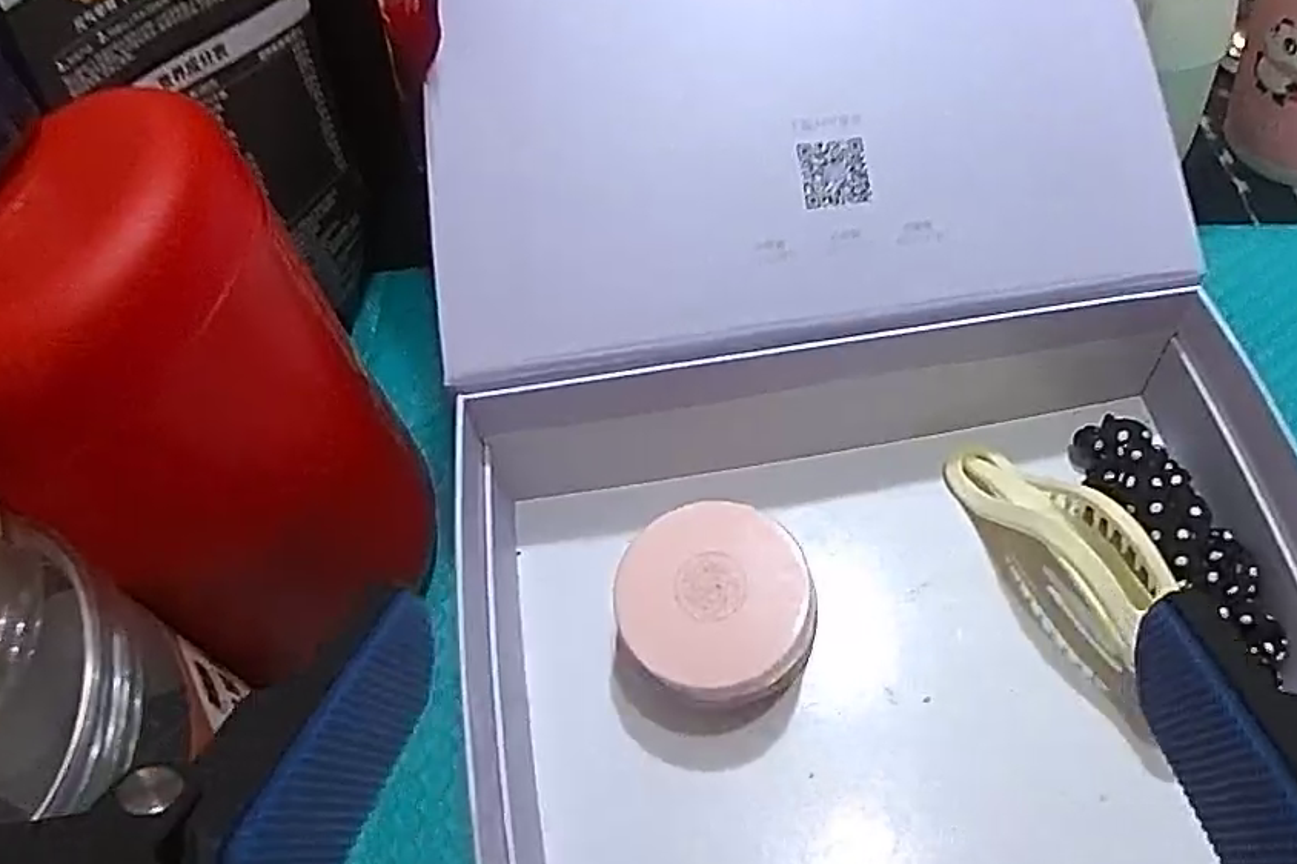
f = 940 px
Need to know the nearer one: the red canister or the lilac box.
(A) the lilac box (B) the red canister
Answer:
(B) the red canister
Tell me how wide the pink round compact @ <715, 589> is.
(A) 0.049 m (B) 0.030 m
Answer:
(A) 0.049 m
What's the depth to the pink round compact @ <715, 589>?
(A) 0.226 m (B) 0.111 m
Answer:
(A) 0.226 m
Estimate how far the red canister @ <117, 338> lies from the pink round compact @ <715, 589> in the physical scene.
(A) 0.149 m (B) 0.071 m
Answer:
(A) 0.149 m
